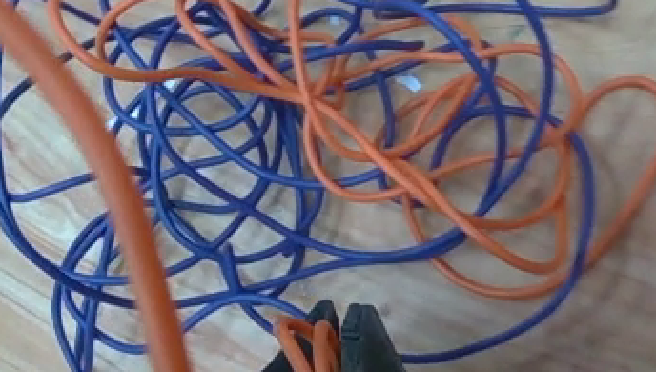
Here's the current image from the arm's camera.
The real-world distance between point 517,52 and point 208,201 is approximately 8 centimeters.
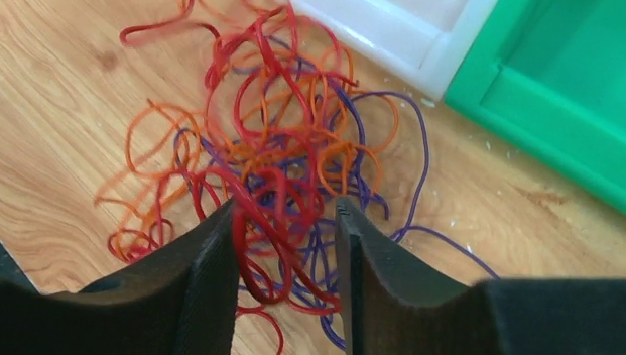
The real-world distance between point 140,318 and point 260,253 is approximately 15 centimeters.
